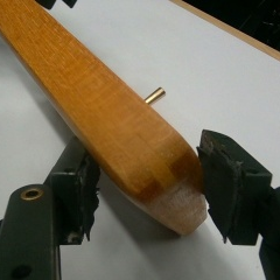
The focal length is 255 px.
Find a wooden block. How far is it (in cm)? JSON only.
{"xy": [104, 110], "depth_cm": 9.2}
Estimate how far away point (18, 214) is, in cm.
6.1
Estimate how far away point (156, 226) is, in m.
0.163
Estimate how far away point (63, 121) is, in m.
0.219
